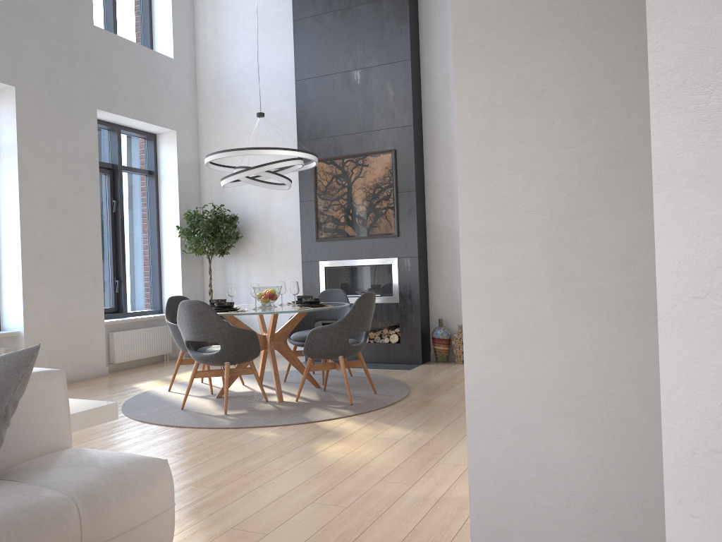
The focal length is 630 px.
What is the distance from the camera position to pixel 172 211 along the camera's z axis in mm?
8276

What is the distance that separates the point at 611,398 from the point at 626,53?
1.08 m

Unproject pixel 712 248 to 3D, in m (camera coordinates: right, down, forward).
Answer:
(0.39, -0.03, 0.70)

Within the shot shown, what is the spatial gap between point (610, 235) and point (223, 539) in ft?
6.18

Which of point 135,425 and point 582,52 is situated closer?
point 582,52

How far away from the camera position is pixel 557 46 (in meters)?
2.03

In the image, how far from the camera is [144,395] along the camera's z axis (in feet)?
18.6

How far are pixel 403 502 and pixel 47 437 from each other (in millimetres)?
1532

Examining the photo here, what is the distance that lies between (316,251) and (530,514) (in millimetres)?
5633

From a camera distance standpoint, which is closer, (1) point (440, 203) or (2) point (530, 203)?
(2) point (530, 203)

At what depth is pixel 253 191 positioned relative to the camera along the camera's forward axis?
27.1 feet

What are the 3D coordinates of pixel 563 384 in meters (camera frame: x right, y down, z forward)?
(0.66, 0.37, 2.03)

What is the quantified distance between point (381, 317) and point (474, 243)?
16.6 feet

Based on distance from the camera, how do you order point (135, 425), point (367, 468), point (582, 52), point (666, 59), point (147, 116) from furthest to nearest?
point (147, 116), point (135, 425), point (367, 468), point (582, 52), point (666, 59)

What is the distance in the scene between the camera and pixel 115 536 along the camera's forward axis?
202 cm

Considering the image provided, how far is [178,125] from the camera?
27.1ft

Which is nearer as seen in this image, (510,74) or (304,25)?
(510,74)

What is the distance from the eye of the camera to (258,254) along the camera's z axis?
8.25 meters

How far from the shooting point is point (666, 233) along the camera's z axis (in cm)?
76

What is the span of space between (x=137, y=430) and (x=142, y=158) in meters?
4.87

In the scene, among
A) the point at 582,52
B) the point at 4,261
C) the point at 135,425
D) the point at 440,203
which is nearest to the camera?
the point at 582,52

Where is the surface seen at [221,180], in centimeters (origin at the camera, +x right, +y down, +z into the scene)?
(-123, -79, 547)

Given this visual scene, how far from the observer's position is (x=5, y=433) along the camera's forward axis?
6.88 feet
